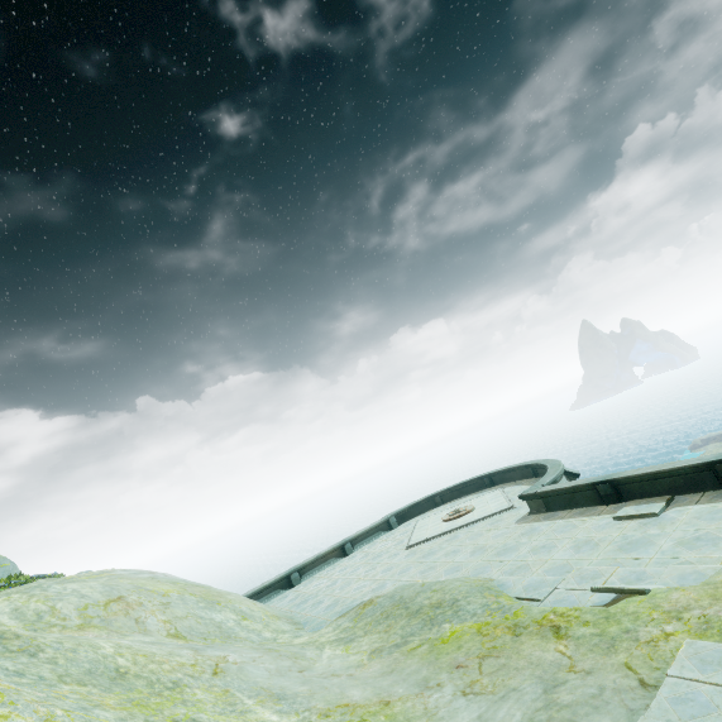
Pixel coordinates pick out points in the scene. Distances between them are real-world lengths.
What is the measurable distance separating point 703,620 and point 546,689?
2616mm

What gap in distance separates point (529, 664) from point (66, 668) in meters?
7.74

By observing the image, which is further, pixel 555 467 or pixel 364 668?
pixel 555 467

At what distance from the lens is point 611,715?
528cm

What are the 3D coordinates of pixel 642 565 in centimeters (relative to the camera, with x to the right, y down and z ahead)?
(669, 493, 975)

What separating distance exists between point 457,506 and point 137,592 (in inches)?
697

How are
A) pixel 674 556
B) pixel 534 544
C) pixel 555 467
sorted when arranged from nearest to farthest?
pixel 674 556
pixel 534 544
pixel 555 467

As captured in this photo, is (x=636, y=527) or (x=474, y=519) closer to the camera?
(x=636, y=527)

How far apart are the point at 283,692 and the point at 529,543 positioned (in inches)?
384

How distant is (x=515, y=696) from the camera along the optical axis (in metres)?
6.34

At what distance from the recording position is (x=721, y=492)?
11.9 m

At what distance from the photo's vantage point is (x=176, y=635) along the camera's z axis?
12.2 m

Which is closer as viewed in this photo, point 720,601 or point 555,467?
point 720,601

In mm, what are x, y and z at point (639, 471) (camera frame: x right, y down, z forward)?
(9482, 3838, 14011)

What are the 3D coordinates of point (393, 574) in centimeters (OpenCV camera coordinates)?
(137, 913, 1712)

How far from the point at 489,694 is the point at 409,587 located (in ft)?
24.0

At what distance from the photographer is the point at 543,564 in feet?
39.6

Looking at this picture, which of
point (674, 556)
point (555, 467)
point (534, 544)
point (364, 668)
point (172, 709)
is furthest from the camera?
point (555, 467)

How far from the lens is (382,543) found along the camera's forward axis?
24096 millimetres

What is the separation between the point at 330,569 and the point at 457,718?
18.1 metres

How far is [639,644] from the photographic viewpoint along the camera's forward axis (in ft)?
20.9

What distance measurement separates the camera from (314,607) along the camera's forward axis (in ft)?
56.5

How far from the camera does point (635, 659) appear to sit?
19.9 feet
